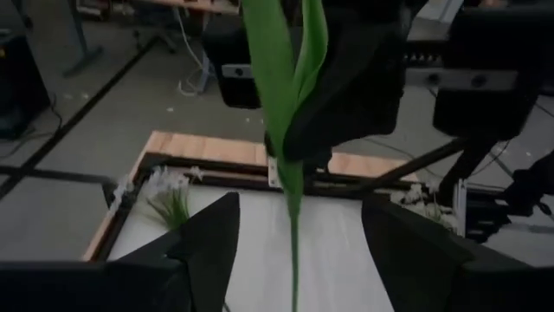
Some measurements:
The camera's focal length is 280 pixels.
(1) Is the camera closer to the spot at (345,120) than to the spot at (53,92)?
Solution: yes
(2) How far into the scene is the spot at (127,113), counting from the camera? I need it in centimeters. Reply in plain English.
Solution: I'd say 221.6 centimetres.
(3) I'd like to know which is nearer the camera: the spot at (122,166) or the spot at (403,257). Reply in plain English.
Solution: I'd say the spot at (403,257).
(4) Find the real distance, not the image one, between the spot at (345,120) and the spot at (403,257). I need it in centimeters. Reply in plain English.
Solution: My estimate is 7.1 centimetres.
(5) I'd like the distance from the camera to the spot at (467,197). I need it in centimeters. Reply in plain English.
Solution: About 75.1 centimetres.
